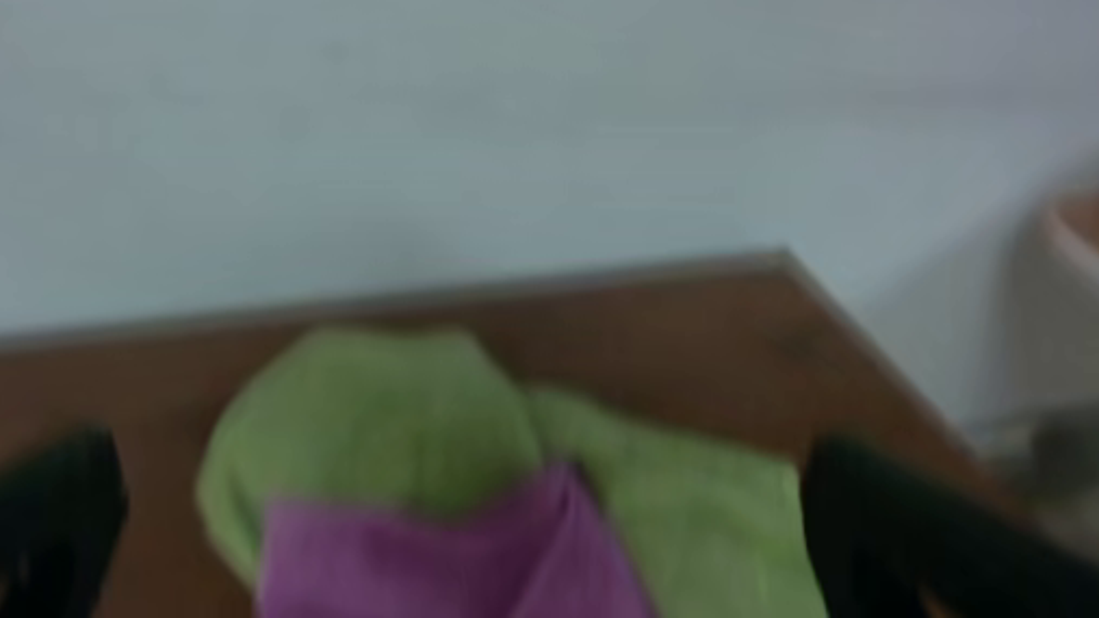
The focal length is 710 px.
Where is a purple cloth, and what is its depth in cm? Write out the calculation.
Location: (529, 562)
Opposite edges: (265, 542), (616, 542)
Size in pixels = 616 − 265 = 351 px
True size ≈ 15.3 cm
Distance from the camera = focal length × true size ÷ size in pixels = 710 × 15.3 ÷ 351 = 30.9 cm
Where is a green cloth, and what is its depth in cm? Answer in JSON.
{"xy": [380, 419], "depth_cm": 34.9}
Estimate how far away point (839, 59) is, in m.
0.495
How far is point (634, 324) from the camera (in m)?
0.492
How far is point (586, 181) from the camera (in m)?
0.494
